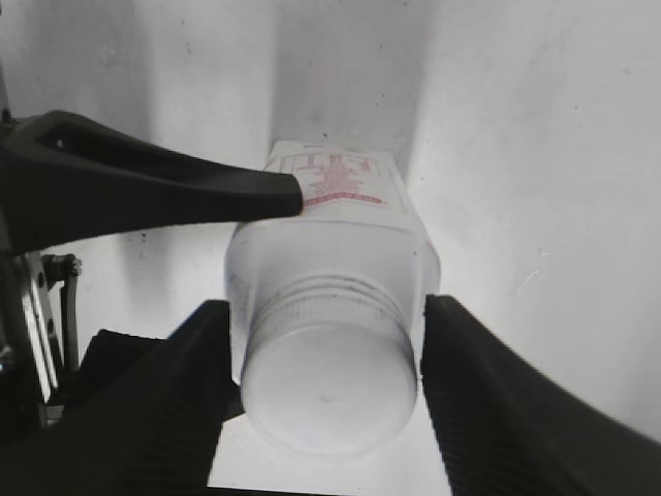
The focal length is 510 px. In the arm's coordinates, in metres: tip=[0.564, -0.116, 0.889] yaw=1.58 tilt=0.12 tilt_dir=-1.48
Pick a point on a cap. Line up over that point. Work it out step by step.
Cap: at (328, 388)
Going straight down, the gripper lands at: (328, 335)
Offset right in the picture ≈ 0.002 m
Offset up in the picture ≈ -0.001 m
Picture right, in the arm's axes = (cos(yaw), sin(yaw)) = (cos(1.58), sin(1.58)) = (-0.009, 1.000)
Picture up, in the arm's axes = (-sin(yaw), cos(yaw)) = (-1.000, -0.009)
Move = offset right * picture right + offset up * picture up = 0.002 * (-0.009, 1.000) + (-0.001) * (-1.000, -0.009) = (0.001, 0.002) m
Goal = tip + move = (0.564, -0.116) + (0.001, 0.002) = (0.565, -0.114) m
Distance to move = sqrt(0.001^2 + 0.002^2) = 0.002 m
Lined up already (within 0.02 m)? 0.002 < 0.02, so yes
